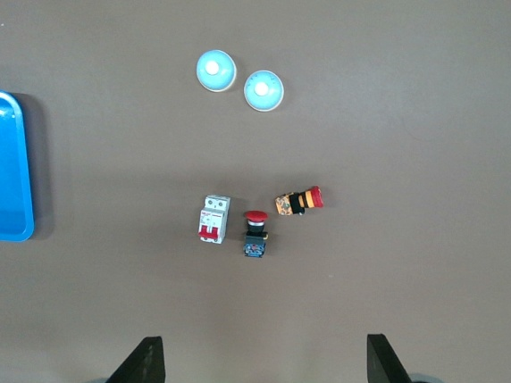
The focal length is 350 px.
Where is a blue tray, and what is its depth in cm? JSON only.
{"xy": [16, 214], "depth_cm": 64.4}
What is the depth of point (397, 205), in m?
0.61
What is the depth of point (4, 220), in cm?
64.7
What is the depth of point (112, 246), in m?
0.65
